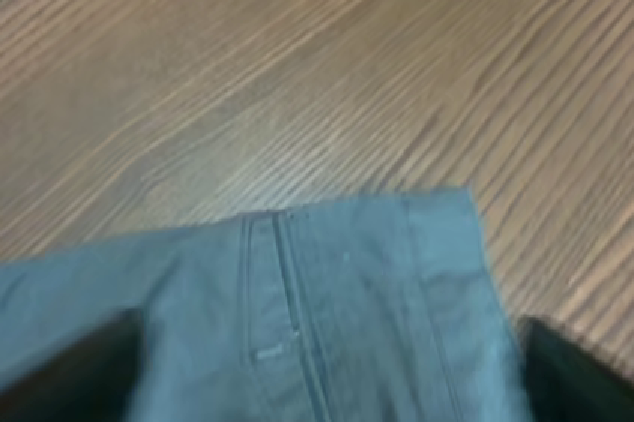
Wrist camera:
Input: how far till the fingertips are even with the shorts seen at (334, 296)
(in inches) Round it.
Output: 5 inches
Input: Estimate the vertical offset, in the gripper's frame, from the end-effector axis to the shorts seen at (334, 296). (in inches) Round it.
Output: 4 inches down
